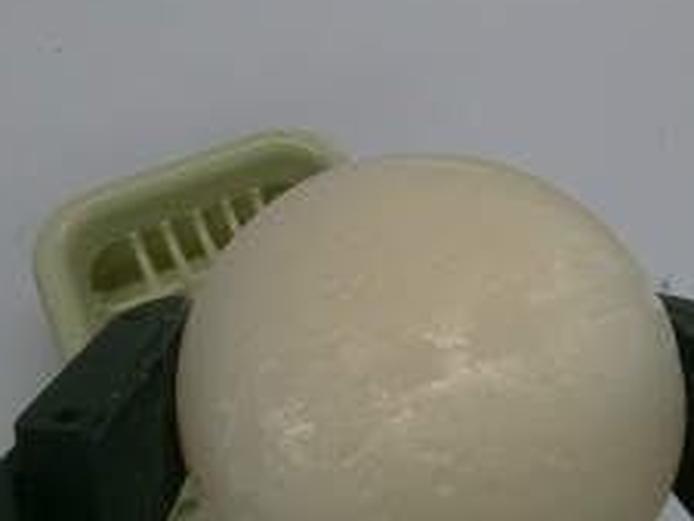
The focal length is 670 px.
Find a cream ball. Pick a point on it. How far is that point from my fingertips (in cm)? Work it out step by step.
Where the fingertips would meet: pixel (402, 343), depth ≈ 11.4 cm
Cream ball: pixel (433, 399), depth ≈ 7.1 cm
Forward = object depth - fingertip depth = 7.1 - 11.4 = -4.3 cm
Right of the fingertips ≈ 0.0 cm
Down from the fingertips ≈ 0.3 cm
Straight-line distance = sqrt(forward^2 + right^2 + down^2) = sqrt((-4.3)^2 + 0.0^2 + 0.3^2) = 4.3 cm
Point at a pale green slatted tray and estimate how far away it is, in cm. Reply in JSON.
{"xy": [134, 238], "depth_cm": 17.7}
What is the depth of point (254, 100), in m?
0.23
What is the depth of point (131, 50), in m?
0.24
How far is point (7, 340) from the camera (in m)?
0.18
